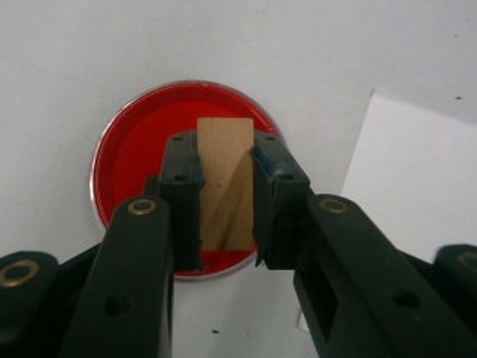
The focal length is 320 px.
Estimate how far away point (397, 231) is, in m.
0.13
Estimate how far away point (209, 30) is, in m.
0.15
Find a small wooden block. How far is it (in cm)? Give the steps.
Position in the image: (224, 134)
Opposite edges: (224, 118), (226, 249)
Size in the image = √((226 − 224)² + (249 − 118)²) = 131 px
Actual size ≈ 4.0 cm
Distance = focal length × actual size ÷ size in the image = 320 × 4.0 ÷ 131 = 9.8 cm
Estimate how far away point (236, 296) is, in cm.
13.3
